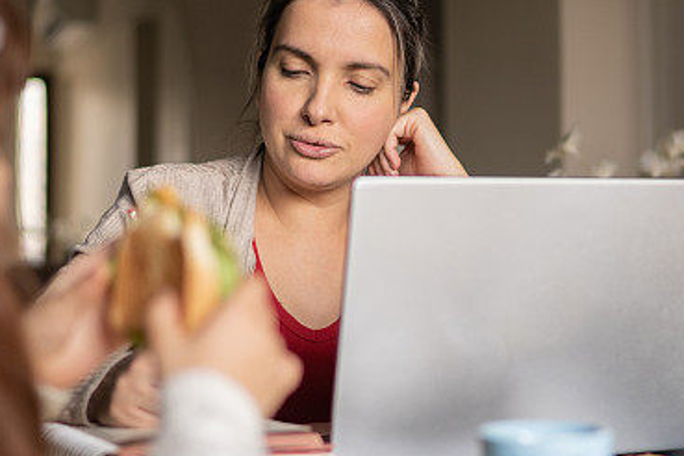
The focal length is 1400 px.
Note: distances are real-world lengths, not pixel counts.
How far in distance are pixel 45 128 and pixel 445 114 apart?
154cm

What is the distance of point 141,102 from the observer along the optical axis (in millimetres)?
4988

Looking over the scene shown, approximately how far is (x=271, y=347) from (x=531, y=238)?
387 mm

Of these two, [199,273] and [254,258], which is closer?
[199,273]

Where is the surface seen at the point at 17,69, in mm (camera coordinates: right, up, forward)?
(-176, 86, 764)

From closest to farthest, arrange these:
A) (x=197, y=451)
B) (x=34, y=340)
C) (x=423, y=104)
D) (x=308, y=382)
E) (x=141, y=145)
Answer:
(x=197, y=451) → (x=34, y=340) → (x=308, y=382) → (x=423, y=104) → (x=141, y=145)

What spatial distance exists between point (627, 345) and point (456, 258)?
0.65ft

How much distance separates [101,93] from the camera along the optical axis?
4.92 meters

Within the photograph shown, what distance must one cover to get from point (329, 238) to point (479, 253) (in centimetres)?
95

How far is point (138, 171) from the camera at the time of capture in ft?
6.54

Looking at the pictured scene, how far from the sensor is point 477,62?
3634mm

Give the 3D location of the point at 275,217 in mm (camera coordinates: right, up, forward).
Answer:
(-98, 15, 2065)

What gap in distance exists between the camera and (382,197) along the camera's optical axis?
1078 mm

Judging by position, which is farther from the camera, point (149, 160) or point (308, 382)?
point (149, 160)

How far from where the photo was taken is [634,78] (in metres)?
3.16

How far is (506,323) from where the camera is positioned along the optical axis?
3.79 ft

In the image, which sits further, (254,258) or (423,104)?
(423,104)

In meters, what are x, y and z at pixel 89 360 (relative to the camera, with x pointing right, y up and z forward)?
(-0.18, -0.09, 1.00)

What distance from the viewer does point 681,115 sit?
316 cm

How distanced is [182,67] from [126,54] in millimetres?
207

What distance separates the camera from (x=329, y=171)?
1.98m

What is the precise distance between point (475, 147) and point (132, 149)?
5.66 feet

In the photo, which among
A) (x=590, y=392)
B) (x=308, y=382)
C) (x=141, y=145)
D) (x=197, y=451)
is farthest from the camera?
(x=141, y=145)
